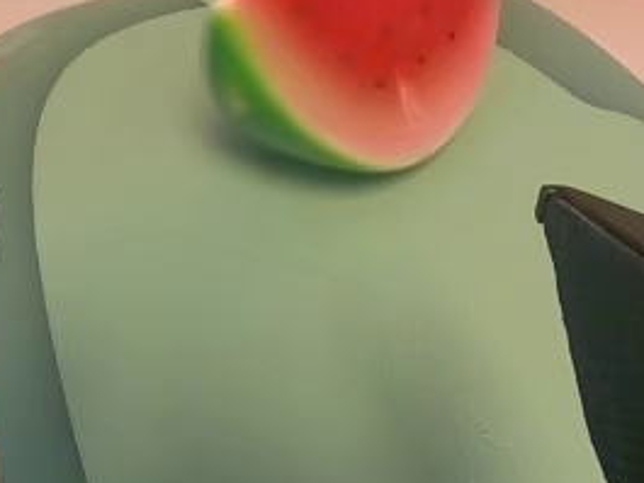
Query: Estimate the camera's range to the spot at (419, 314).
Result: Depth: 24.3 cm.
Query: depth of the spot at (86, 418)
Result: Maybe 21.1 cm.
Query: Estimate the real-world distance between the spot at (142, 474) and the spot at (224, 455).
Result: I get 1.8 cm.
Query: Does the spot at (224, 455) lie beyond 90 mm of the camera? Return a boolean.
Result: True
